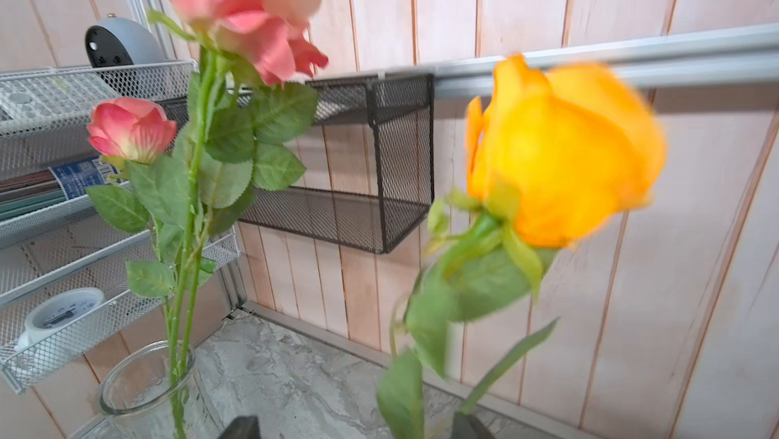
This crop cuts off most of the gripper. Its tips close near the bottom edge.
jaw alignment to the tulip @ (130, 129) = Left: 0.205 metres and up: 0.031 metres
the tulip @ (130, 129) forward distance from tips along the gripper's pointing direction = 0.249 metres
